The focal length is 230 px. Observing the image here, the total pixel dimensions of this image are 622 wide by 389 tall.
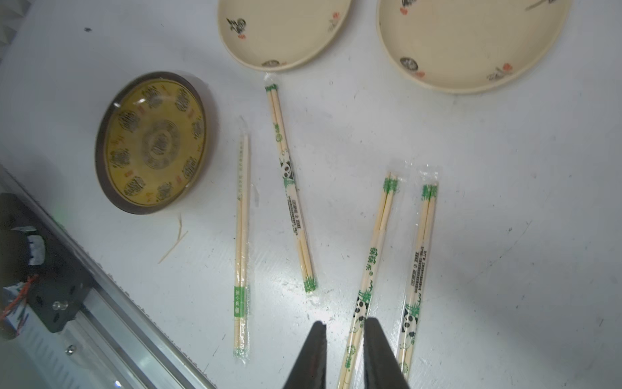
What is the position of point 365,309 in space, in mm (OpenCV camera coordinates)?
(49, 96, 194)

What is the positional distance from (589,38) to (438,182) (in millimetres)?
168

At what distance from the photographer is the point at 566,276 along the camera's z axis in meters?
0.15

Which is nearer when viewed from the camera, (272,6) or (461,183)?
(461,183)

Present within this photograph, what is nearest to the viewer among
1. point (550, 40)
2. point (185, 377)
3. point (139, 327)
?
point (550, 40)

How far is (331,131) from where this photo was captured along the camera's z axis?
0.760ft

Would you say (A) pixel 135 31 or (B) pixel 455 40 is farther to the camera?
(A) pixel 135 31

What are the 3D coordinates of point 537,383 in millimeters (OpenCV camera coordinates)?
(172, 134, 150)

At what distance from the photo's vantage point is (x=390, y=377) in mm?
59

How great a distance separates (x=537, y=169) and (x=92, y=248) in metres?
0.47

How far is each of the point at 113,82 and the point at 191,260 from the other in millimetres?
256

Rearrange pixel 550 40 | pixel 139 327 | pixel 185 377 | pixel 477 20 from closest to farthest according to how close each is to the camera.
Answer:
pixel 550 40 < pixel 477 20 < pixel 185 377 < pixel 139 327

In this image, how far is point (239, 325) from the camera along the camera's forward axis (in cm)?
22.4

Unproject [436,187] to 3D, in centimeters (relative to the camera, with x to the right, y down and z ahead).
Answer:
(11.3, -0.5, 19.4)

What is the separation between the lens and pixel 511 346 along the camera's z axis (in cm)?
15.9

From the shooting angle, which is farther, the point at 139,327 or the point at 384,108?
the point at 139,327

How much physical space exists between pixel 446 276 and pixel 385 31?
0.22m

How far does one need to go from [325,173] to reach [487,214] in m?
0.15

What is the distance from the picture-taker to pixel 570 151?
0.16m

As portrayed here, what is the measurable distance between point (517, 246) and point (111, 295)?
417 millimetres

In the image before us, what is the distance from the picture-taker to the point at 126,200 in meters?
0.27

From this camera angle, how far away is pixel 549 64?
0.592 ft

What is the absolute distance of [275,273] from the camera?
0.729 feet
